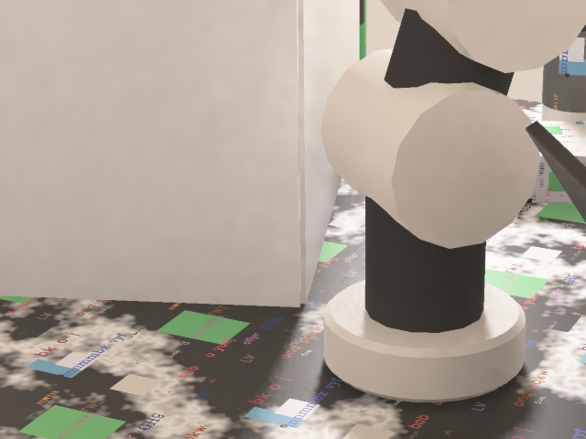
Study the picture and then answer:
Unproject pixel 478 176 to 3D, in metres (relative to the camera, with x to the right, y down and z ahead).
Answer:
(0.105, -0.024, 0.938)

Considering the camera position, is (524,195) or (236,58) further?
(236,58)

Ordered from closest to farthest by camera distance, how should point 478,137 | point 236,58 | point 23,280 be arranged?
point 478,137 → point 236,58 → point 23,280

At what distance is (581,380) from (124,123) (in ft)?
1.10

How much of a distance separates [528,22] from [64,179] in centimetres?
34.3

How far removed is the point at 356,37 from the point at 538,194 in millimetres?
256

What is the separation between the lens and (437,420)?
3.126ft

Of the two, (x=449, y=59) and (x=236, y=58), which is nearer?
(x=449, y=59)

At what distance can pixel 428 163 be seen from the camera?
0.92m

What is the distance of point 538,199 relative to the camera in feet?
4.23

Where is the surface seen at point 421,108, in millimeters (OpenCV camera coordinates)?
(71, -62, 916)

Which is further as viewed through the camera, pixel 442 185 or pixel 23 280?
pixel 23 280

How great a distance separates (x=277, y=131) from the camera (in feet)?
3.49

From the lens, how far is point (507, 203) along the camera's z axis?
0.95 metres

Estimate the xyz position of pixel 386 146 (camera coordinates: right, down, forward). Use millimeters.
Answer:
(52, -41, 925)

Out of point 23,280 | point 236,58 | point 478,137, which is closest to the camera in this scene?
point 478,137

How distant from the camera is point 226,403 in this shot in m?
0.97

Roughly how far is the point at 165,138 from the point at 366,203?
159mm

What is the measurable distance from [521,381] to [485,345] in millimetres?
45

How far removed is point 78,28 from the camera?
105.6 cm

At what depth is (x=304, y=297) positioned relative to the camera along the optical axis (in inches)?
43.72

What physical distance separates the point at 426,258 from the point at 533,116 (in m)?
0.57

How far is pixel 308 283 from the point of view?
112.0 cm
